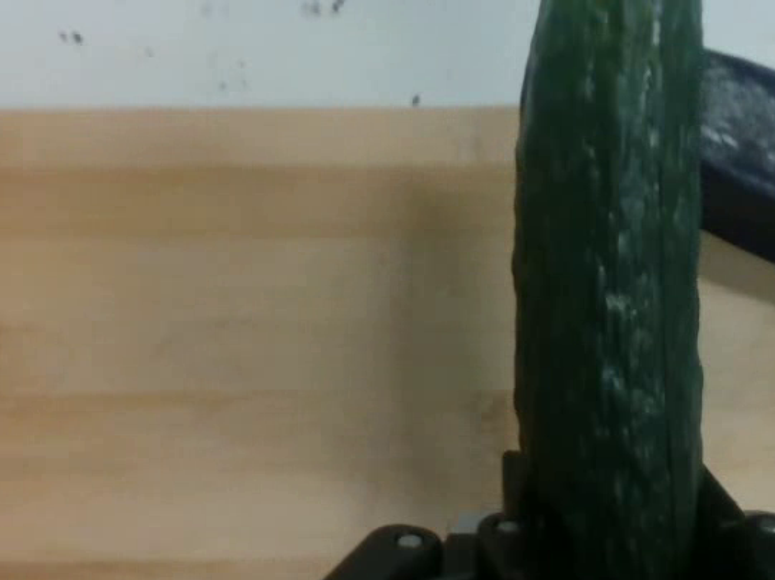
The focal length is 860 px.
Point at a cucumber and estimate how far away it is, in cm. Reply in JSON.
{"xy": [609, 378], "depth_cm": 13.7}
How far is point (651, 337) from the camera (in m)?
0.138
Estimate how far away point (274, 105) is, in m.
0.288
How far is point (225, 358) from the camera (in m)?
0.260
